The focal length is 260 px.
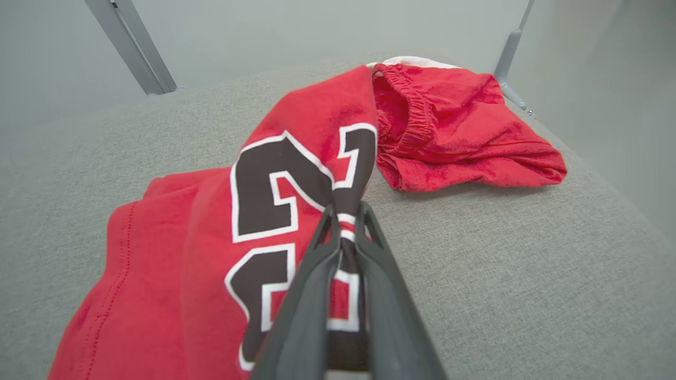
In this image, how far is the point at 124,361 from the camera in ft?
0.434

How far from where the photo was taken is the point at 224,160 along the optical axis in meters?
0.246

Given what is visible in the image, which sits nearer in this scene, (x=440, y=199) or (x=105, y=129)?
(x=440, y=199)

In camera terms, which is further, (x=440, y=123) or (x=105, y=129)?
(x=105, y=129)

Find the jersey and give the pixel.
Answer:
(211, 237)

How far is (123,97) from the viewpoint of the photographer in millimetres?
595

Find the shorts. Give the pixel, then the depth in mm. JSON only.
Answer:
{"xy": [454, 137], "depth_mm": 204}

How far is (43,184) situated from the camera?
0.238 meters

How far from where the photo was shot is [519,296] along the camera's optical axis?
0.171 metres

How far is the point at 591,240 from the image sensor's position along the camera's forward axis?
0.191 metres

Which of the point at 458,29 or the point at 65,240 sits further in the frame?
the point at 458,29

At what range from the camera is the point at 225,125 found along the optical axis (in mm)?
284

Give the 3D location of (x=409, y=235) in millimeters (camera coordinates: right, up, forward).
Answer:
(55, -36, 196)

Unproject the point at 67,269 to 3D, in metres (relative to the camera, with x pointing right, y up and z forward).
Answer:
(-0.198, -0.060, 0.183)

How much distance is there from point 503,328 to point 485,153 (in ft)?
0.417

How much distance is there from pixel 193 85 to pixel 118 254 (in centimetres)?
58.5

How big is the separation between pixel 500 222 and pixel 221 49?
644 millimetres

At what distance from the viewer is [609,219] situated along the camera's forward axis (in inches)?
7.95

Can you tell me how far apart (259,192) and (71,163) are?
283 mm
